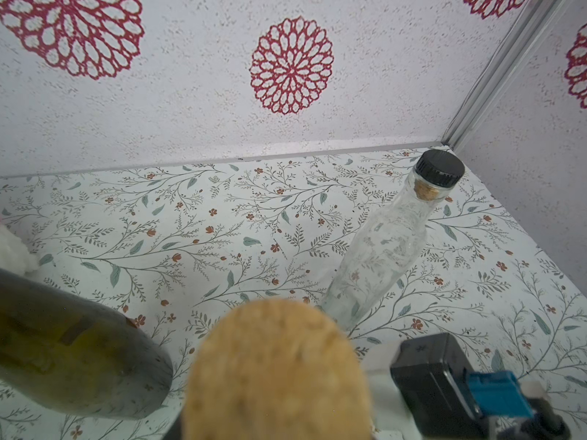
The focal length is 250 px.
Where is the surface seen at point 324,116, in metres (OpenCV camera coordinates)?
(0.072, -0.234, 0.600)

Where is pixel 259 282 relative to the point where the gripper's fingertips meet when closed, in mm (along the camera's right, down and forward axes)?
(-47, 45, 302)

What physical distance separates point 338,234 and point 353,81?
32.5 centimetres

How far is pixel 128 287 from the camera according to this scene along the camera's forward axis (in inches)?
14.39

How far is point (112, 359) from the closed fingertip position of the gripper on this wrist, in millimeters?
181

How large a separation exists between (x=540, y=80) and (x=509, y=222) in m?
0.257

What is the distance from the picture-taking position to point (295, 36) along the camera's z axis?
1.500 ft

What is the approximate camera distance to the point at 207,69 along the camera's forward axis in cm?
45.4

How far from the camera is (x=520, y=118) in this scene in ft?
1.832

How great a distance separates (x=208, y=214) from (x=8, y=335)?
33.6cm

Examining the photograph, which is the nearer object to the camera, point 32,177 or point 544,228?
point 32,177

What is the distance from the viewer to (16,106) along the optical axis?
40.6cm

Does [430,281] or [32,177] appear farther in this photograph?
[32,177]

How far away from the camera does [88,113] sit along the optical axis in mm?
448

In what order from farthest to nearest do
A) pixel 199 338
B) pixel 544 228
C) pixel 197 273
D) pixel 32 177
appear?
pixel 544 228 → pixel 32 177 → pixel 197 273 → pixel 199 338

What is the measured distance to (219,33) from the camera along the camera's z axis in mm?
419

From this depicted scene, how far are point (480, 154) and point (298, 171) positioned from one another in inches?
17.89

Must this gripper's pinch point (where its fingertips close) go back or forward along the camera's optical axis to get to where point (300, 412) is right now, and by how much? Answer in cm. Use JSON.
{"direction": "back", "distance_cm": 3.6}

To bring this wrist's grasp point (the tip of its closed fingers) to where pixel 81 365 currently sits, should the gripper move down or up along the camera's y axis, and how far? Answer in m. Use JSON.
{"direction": "down", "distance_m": 0.052}

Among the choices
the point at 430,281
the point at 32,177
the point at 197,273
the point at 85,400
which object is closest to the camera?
the point at 85,400

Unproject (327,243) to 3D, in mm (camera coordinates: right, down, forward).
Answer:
(59, 40, 456)

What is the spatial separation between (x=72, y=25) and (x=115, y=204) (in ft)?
0.914

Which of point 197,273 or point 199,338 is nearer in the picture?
point 199,338

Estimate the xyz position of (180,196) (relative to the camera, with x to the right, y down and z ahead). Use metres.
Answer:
(-0.230, -0.045, 0.479)

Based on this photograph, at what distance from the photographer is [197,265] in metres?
0.401

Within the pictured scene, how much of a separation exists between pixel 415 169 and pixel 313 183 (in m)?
0.344

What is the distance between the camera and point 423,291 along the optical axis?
42.4 cm
